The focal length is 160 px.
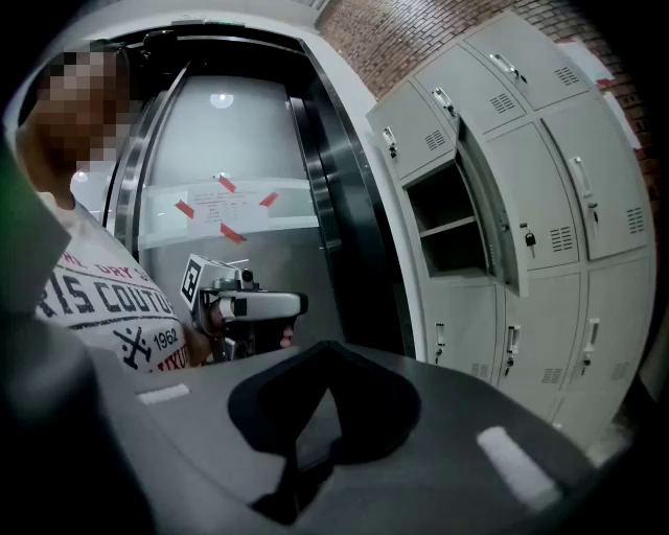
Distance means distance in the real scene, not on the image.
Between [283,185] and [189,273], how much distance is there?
577 mm

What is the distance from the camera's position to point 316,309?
619 mm

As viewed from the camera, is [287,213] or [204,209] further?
[287,213]

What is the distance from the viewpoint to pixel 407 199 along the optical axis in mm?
608

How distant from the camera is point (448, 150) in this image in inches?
16.45

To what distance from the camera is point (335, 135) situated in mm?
618

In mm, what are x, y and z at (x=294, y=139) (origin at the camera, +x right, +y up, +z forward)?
(-213, 669, 694)

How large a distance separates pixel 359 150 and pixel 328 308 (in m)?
0.68

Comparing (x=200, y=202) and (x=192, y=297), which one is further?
(x=200, y=202)

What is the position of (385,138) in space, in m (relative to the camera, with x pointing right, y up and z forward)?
(0.240, 0.601, 0.608)

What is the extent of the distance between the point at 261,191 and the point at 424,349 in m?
1.00

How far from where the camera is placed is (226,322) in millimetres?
189

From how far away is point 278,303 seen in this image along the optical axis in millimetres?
182

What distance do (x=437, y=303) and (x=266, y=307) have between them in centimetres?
64.3

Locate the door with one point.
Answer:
[489,226]

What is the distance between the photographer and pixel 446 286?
1.736ft

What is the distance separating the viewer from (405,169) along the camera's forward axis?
580 millimetres

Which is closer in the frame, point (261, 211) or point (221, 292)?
point (221, 292)
